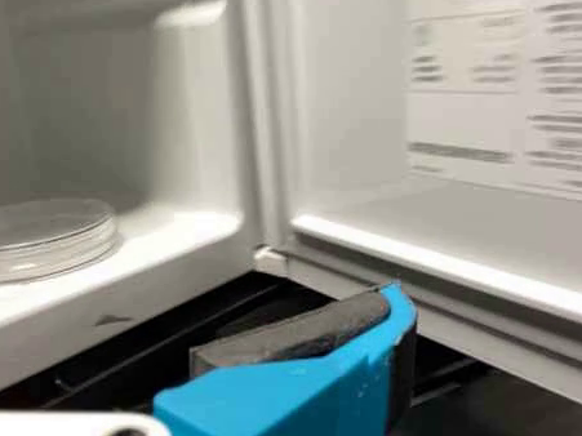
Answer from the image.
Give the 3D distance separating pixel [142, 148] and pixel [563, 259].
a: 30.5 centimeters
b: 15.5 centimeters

a

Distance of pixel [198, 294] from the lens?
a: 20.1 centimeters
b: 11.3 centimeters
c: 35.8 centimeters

c

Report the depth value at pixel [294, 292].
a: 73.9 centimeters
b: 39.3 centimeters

b

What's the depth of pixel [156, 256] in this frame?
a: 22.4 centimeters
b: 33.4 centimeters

b

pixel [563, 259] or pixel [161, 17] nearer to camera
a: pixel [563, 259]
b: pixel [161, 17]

a

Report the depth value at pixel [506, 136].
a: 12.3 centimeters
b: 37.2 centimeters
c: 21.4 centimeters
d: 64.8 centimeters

c

